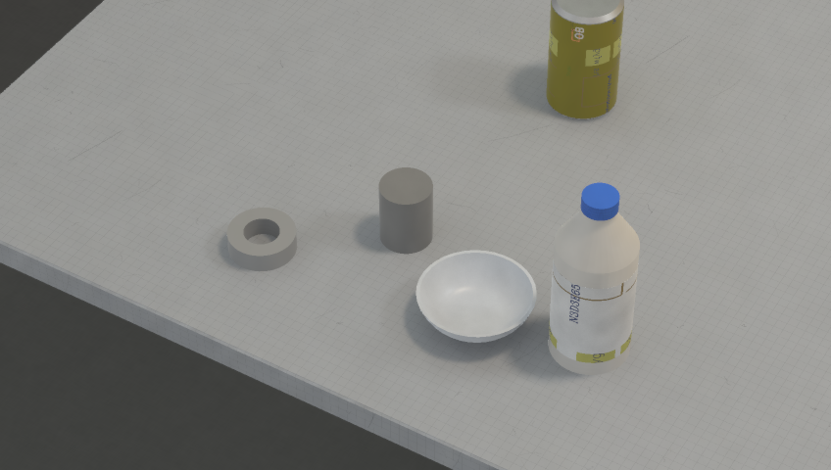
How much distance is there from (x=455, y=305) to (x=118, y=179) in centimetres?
34.4

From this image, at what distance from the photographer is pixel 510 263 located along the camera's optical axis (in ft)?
6.198

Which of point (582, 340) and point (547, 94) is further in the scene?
point (547, 94)

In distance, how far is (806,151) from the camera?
2029 millimetres

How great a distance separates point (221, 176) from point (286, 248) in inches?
5.07

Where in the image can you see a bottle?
(594,285)

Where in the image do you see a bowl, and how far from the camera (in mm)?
(476, 295), 1895 mm

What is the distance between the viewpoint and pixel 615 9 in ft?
6.510

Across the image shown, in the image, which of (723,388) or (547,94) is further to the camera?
(547,94)

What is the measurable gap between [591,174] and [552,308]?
0.228m

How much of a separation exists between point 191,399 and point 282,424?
0.132m

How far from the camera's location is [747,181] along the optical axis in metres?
2.001

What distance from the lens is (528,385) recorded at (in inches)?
71.94

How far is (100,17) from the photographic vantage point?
2171 mm

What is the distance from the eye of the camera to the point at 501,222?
1.964 metres

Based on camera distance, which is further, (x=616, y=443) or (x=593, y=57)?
(x=593, y=57)

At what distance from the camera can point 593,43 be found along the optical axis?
1.992 meters

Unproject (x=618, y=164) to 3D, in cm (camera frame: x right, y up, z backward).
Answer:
(18.5, 6.4, -201.7)

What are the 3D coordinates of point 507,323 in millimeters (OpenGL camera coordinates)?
(77, -75, -1869)
